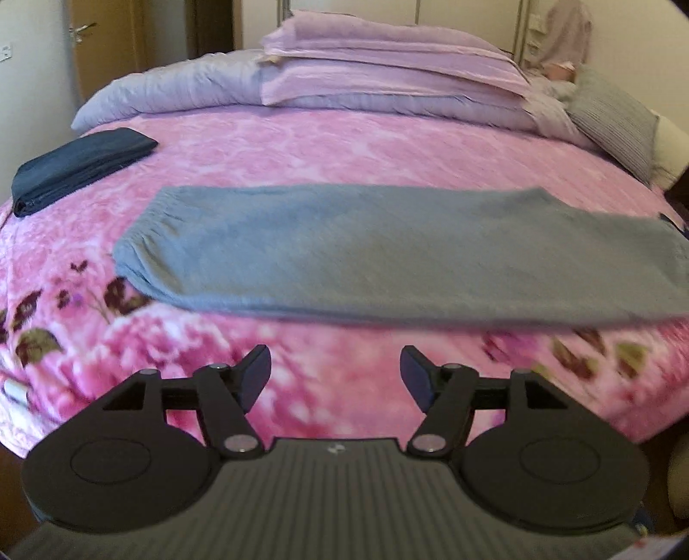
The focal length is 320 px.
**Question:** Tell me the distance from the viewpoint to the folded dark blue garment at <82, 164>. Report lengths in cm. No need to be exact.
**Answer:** 43 cm

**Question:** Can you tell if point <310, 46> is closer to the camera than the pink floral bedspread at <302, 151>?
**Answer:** Nope

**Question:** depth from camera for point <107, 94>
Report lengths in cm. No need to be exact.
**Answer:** 67 cm

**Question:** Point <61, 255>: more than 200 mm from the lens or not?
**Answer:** Yep

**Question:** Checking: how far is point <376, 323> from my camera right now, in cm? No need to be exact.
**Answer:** 26 cm

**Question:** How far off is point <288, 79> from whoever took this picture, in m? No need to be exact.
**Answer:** 0.67 m

